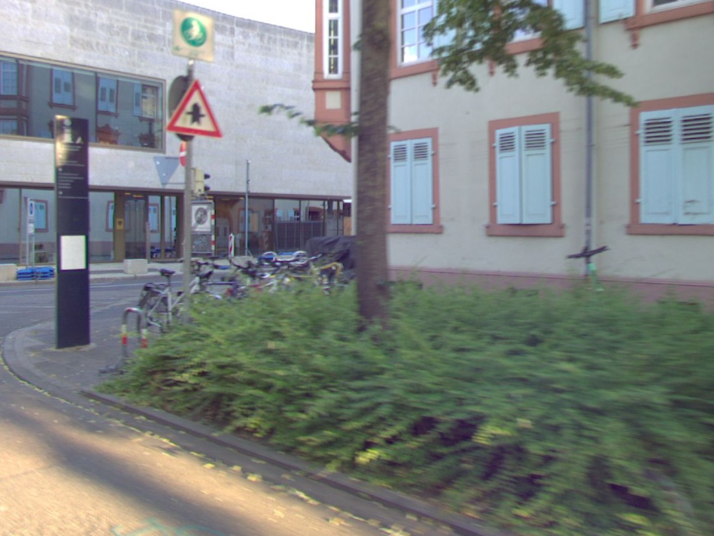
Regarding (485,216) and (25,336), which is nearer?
(25,336)

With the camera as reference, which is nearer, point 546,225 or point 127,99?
point 546,225

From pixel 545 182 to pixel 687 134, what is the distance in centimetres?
227

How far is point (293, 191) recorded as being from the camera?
99.1ft

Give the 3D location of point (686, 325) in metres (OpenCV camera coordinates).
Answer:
(2.49, 0.42, 4.82)

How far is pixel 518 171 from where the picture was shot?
35.2ft

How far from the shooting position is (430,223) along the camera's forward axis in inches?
482

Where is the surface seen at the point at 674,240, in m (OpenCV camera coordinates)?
(4.59, -0.39, 9.20)

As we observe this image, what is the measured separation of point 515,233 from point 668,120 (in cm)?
300

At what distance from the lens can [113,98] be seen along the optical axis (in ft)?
124

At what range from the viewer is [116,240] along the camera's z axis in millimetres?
43254

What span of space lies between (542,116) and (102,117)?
1280 inches

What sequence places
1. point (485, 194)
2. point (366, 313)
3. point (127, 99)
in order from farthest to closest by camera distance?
point (127, 99), point (485, 194), point (366, 313)

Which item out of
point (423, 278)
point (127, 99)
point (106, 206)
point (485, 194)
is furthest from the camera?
point (106, 206)

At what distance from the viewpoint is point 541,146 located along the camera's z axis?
34.4 feet

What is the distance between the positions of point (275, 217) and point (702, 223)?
46835 millimetres

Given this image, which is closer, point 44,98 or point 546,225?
point 546,225

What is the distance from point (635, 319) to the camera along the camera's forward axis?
4.53 metres

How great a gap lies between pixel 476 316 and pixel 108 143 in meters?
36.0

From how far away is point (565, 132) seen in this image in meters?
10.2

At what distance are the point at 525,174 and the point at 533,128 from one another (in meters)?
0.76

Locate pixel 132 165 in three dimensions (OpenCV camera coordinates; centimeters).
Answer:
(-855, -384, 2527)

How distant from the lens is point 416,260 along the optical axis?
494 inches
